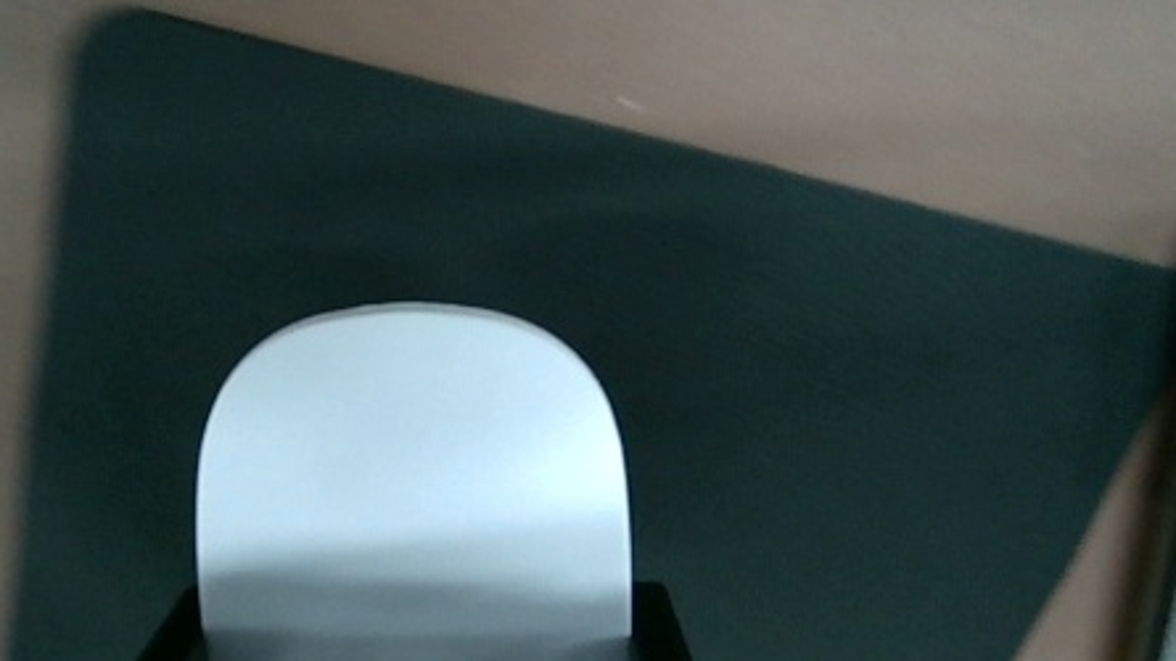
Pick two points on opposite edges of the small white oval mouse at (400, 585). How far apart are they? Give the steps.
Real size ≈ 5.8 cm
Endpoints: (202, 585), (630, 585)
Size in the image = 630 − 202 = 428 px
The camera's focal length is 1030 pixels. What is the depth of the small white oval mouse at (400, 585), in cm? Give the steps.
Depth = focal length × real size / size in the image = 1030 × 5.8 / 428 = 14.0 cm
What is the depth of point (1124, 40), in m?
0.172
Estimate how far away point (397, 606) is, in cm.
13.7
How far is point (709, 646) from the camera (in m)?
0.212
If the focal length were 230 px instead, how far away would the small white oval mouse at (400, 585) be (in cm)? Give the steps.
Depth = focal length × real size / size in the image = 230 × 5.8 / 428 = 3.1 cm
